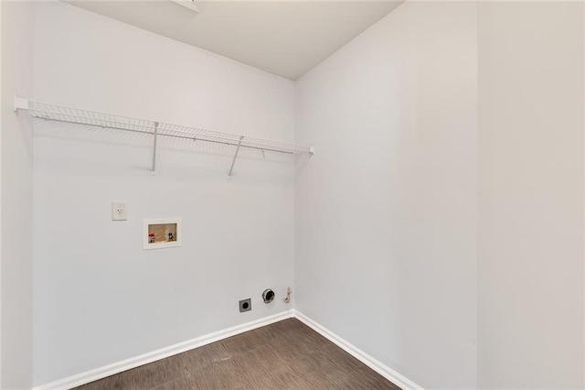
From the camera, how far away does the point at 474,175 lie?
1.17 metres

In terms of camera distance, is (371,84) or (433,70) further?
(371,84)

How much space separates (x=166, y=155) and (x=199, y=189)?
0.34 meters

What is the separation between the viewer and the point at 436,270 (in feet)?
4.37

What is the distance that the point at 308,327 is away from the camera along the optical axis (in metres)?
2.22

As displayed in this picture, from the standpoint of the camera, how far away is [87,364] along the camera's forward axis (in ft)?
5.09

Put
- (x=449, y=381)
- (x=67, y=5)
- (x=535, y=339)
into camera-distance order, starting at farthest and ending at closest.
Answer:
(x=67, y=5) > (x=449, y=381) > (x=535, y=339)

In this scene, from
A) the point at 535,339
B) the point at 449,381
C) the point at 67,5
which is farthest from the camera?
the point at 67,5

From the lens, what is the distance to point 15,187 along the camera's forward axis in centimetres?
119

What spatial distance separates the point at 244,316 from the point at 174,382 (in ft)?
2.29

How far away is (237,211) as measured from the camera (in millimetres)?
2125

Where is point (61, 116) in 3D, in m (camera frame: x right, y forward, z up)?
(-1.39, 1.46, 0.47)

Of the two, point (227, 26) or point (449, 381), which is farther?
point (227, 26)

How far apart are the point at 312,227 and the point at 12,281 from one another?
1869mm

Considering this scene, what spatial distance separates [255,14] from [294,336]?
2.45 m

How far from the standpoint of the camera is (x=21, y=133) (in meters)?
1.27

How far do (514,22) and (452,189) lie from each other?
745 mm

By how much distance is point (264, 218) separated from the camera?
2279mm

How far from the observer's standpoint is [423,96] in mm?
1391

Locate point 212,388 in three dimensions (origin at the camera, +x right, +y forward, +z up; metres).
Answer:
(-0.49, 1.51, -1.20)

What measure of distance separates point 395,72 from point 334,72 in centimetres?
61

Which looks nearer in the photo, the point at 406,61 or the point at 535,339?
the point at 535,339

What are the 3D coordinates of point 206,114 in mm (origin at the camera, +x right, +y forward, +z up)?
(-702, 1979, 650)
